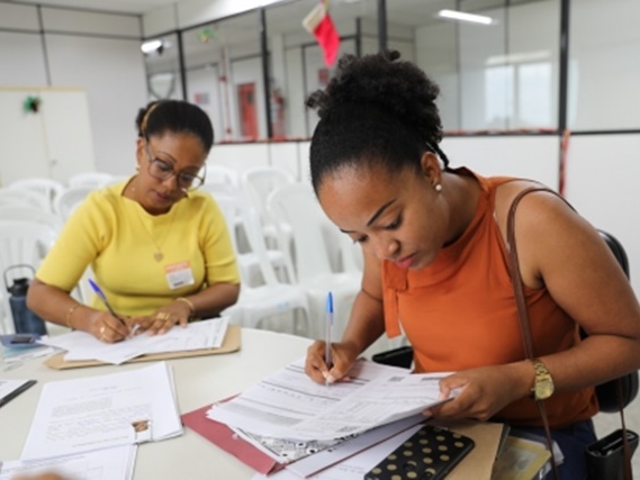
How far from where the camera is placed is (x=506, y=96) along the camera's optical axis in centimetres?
736

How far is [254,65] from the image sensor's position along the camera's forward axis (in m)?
9.51

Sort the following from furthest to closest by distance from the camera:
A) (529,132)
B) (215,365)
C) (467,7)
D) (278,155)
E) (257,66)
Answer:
1. (257,66)
2. (467,7)
3. (278,155)
4. (529,132)
5. (215,365)

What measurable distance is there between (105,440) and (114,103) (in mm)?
7352

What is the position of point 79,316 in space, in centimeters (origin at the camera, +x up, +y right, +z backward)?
(-21, -66, -148)

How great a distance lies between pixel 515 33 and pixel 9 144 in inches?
250

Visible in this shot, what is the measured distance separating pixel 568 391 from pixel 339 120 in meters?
0.68

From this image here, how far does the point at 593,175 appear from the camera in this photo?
3317 millimetres

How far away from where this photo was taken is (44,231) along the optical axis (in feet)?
7.48

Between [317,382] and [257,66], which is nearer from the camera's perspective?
[317,382]

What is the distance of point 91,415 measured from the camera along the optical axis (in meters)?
1.04

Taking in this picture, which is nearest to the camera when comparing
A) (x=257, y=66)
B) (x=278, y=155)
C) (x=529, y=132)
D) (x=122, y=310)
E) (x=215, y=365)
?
(x=215, y=365)

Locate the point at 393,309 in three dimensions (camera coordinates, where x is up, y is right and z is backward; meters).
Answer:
(-0.16, 0.16, -1.20)

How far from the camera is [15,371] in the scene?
4.23ft

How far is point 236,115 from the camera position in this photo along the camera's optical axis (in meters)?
10.3

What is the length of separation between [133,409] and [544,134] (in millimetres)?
3246

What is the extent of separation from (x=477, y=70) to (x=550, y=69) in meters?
1.12

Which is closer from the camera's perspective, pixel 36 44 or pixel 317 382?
pixel 317 382

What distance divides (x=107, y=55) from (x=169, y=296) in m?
6.68

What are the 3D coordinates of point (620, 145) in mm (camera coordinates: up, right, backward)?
(559, 1778, -3165)

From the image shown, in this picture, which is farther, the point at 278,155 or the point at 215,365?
the point at 278,155

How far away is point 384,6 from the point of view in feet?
15.0

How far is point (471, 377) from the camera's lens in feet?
2.88
